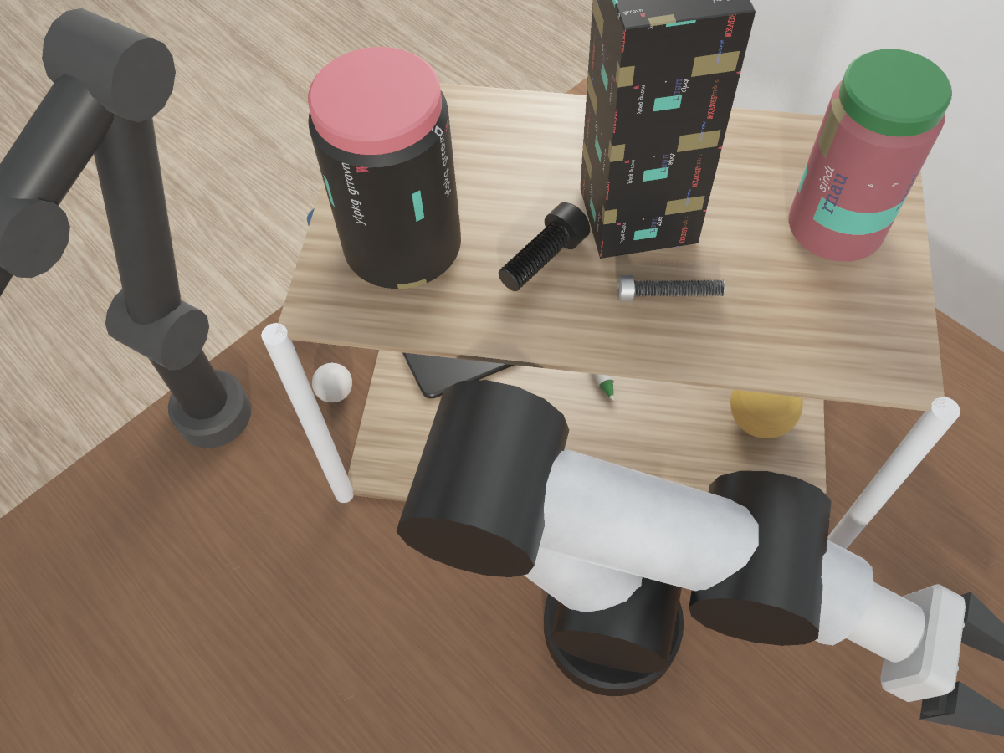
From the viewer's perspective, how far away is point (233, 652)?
2.689 ft

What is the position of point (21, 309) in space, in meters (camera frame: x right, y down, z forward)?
(-0.930, -0.129, 1.799)

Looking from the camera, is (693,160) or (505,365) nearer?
(693,160)

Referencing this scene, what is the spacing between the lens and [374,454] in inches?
35.70

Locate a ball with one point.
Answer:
(331, 382)

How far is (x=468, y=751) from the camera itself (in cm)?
77.3

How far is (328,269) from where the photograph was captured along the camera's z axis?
675 mm

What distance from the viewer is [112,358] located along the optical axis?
173.7 centimetres

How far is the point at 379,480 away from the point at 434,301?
0.288 meters

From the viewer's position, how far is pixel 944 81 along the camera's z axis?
562 mm

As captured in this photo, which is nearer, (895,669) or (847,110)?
(847,110)

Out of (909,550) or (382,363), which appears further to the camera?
(382,363)

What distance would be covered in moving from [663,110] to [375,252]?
8.21 inches

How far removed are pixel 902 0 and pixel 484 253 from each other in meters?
0.697

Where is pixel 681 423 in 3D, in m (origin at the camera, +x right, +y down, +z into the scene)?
(0.177, 0.047, 0.915)

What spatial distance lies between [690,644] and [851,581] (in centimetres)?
19.7

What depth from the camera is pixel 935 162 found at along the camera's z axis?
1.172 m

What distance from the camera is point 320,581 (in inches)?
33.46
